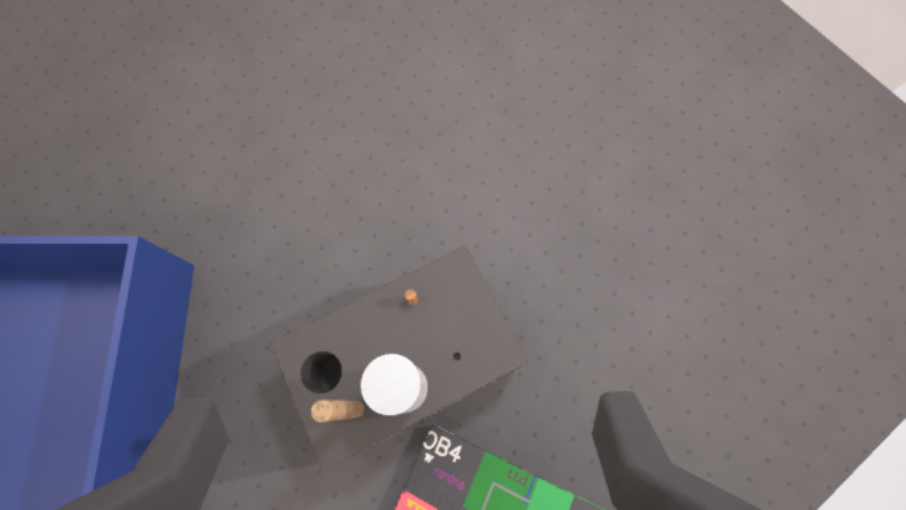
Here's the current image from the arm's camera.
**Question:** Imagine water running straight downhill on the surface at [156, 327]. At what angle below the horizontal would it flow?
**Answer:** 90 degrees

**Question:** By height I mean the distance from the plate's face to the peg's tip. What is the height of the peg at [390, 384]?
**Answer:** 2.0 inches

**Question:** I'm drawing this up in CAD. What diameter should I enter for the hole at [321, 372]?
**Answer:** 0.9 inches

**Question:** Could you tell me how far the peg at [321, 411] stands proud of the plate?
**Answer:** 2.7 inches

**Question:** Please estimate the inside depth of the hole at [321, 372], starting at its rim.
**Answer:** 1.5 inches

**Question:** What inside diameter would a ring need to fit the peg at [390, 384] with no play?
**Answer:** 1.0 inches

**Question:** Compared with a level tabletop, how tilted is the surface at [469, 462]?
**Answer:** 18 degrees

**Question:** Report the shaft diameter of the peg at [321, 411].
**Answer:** 0.3 inches

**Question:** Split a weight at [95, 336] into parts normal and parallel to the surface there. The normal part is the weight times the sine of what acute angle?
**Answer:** 90 degrees

